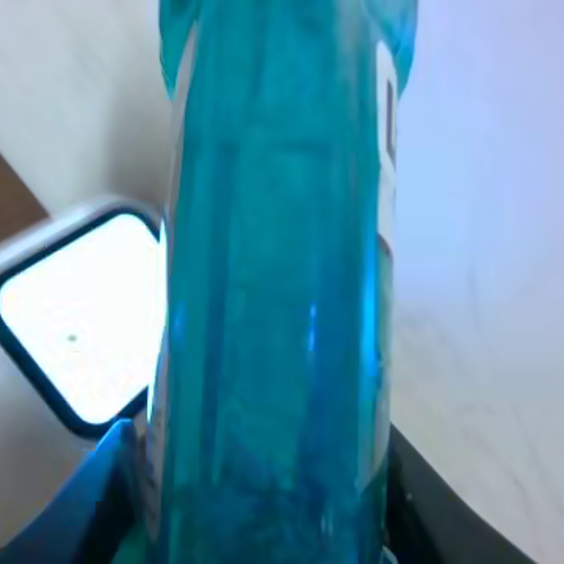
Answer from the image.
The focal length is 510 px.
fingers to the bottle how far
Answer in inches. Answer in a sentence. I'd put it at 2.7 in.
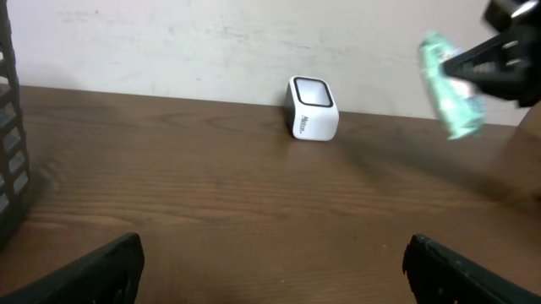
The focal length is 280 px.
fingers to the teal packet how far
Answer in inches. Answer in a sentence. I'd put it at 11.3 in.
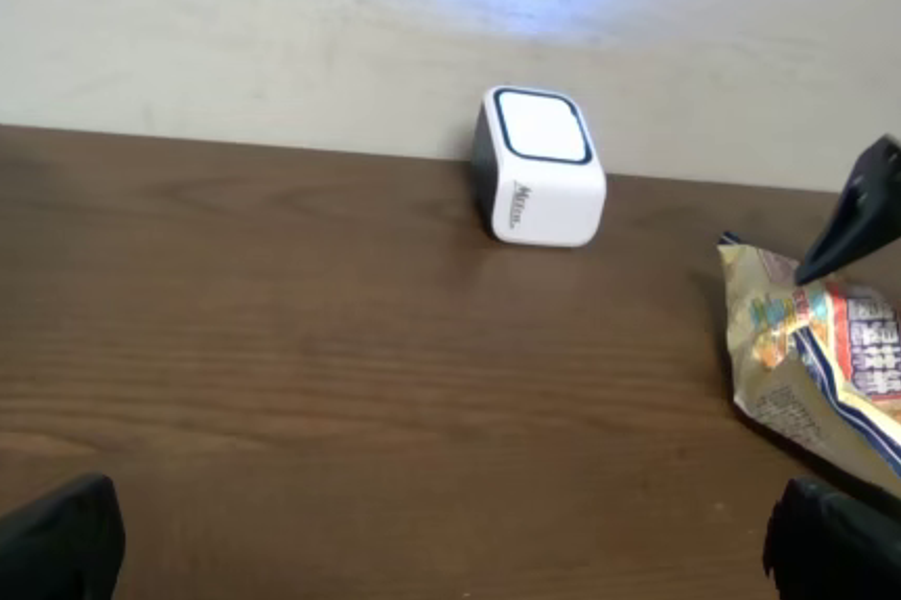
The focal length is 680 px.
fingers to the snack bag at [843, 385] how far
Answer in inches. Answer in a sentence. I'd put it at 12.9 in.
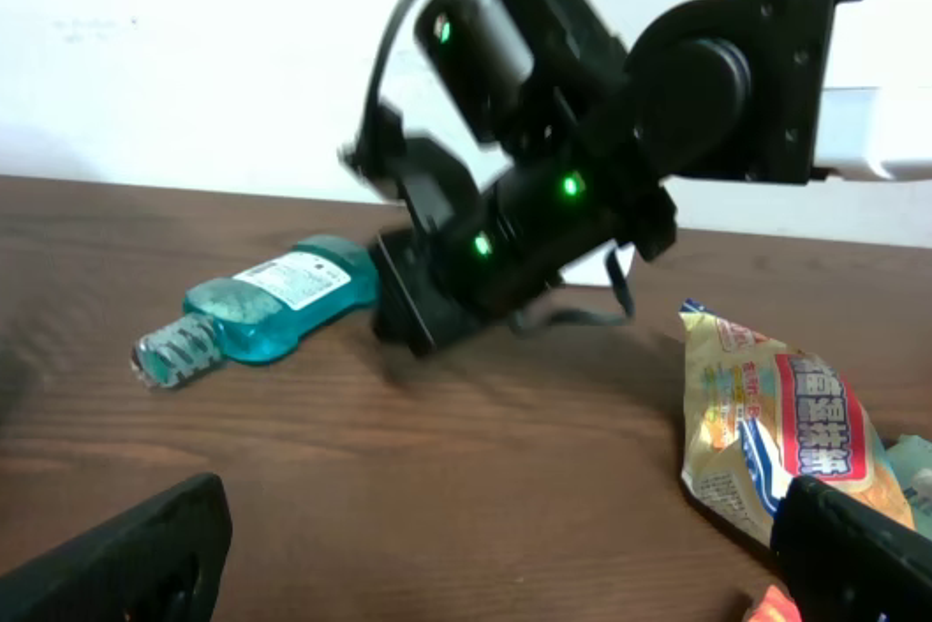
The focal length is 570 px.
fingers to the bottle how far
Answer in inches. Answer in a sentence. I'd put it at 11.8 in.
